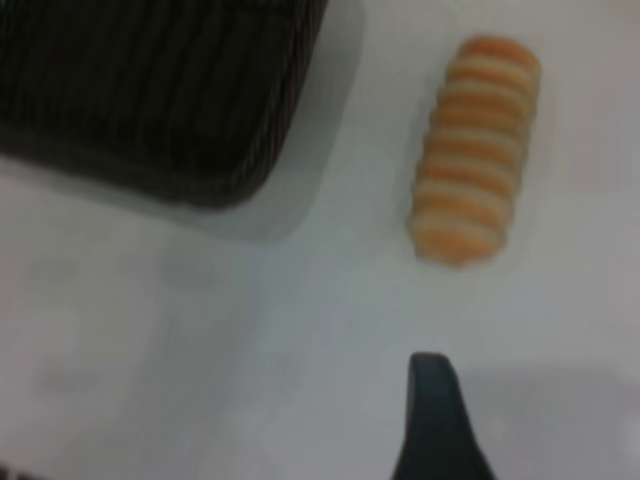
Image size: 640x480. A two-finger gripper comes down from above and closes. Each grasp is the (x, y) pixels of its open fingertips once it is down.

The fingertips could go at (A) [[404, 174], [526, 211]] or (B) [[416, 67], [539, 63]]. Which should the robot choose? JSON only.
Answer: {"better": "A", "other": "off_balance"}

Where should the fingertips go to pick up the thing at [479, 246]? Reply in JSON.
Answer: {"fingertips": [[407, 144], [540, 168]]}

